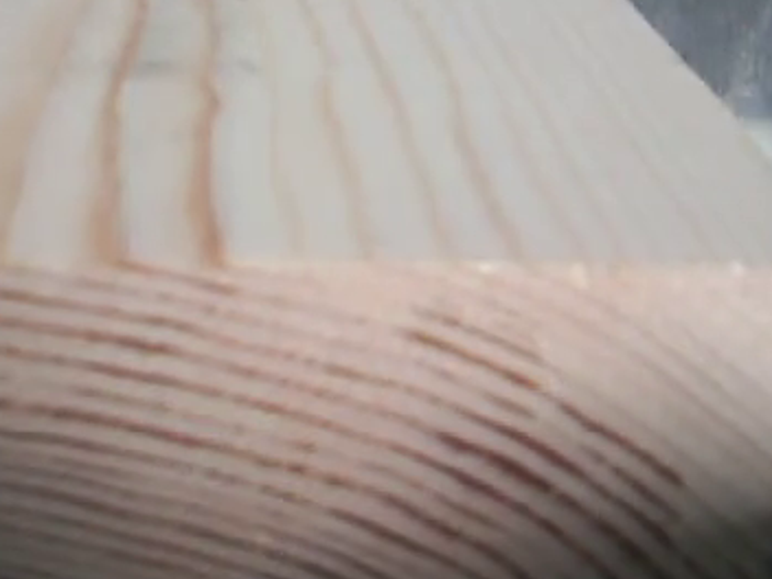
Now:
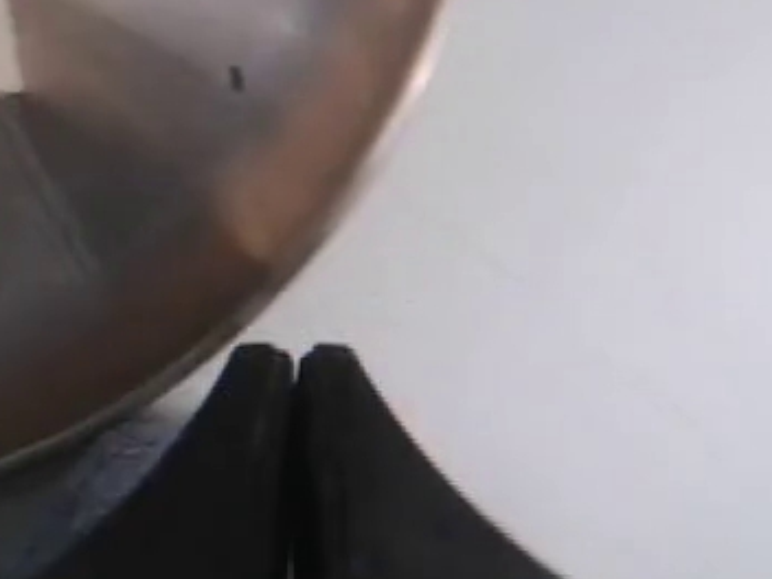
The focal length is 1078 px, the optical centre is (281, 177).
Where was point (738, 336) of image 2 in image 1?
out of view
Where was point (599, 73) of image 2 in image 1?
out of view
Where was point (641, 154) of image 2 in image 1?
out of view
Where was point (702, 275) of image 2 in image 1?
out of view
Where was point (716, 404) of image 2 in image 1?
out of view
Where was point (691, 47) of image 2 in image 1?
out of view
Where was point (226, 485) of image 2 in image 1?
on the gripper
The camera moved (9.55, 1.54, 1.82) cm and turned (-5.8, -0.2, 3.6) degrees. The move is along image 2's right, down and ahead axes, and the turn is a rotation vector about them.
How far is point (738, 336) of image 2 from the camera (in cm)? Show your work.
Match in image 1: out of view, so can't triangulate
Depth ≈ 20.3 cm
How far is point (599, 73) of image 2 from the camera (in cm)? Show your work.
Match in image 1: out of view, so can't triangulate
Depth ≈ 20.2 cm
